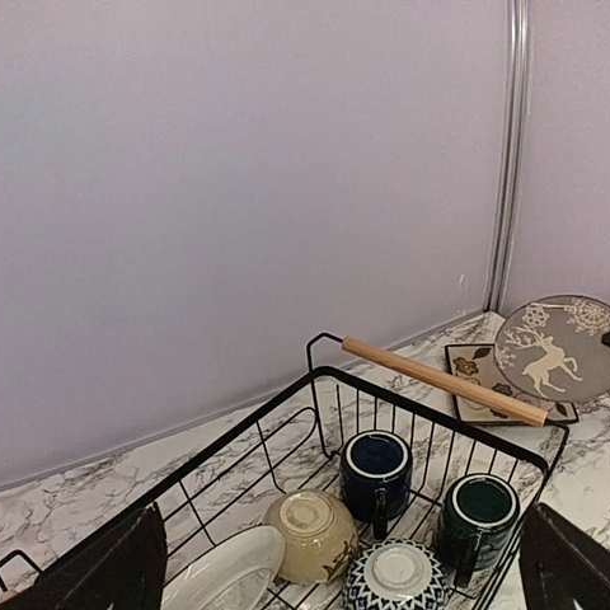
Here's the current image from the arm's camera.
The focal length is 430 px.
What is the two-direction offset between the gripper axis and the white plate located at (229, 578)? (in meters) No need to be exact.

Left 0.09m, down 0.22m

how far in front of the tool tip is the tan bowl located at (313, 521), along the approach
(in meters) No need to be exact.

0.23m

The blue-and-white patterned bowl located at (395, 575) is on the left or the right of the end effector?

Right

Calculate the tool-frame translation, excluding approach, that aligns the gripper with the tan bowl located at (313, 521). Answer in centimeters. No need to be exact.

Left 3cm, down 29cm

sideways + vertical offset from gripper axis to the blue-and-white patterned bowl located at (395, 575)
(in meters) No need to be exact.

Right 0.06m, down 0.30m

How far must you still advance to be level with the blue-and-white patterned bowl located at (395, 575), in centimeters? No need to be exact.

16cm

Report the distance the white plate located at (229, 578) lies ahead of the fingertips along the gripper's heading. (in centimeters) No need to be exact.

11cm

